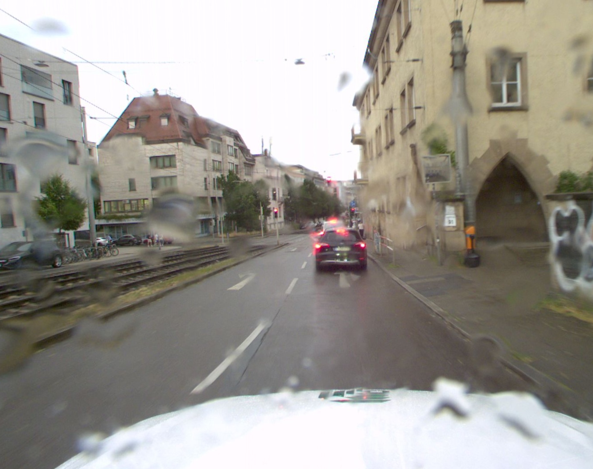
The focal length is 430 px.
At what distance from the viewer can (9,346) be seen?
248 inches

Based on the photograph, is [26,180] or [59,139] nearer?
[26,180]

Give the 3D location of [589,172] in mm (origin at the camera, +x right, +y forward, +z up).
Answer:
(10753, 14571, 2244)

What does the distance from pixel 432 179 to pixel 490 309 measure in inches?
278

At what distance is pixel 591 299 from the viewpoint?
5.79m

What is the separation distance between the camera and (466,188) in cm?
1387

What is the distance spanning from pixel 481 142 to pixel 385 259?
5795 millimetres

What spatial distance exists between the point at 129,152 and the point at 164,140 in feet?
20.2

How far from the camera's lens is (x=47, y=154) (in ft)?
140

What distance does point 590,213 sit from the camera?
227 inches

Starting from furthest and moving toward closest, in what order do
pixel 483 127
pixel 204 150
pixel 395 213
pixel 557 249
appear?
pixel 204 150 → pixel 395 213 → pixel 483 127 → pixel 557 249

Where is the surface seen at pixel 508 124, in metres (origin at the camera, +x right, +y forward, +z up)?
(7.77, 14.85, 3.94)

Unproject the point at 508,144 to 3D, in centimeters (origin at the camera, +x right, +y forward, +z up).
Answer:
(781, 1490, 325)

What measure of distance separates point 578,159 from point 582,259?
1104 cm

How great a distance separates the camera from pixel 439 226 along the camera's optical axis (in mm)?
13998

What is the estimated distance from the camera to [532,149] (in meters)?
14.5

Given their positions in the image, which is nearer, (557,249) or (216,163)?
(557,249)

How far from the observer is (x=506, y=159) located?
15.3 m

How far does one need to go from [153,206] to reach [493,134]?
6142 centimetres

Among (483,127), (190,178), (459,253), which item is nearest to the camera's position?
(459,253)

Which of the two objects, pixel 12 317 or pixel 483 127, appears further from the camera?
pixel 483 127

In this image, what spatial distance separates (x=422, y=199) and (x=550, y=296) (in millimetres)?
11667

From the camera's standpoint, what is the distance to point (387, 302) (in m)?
8.86
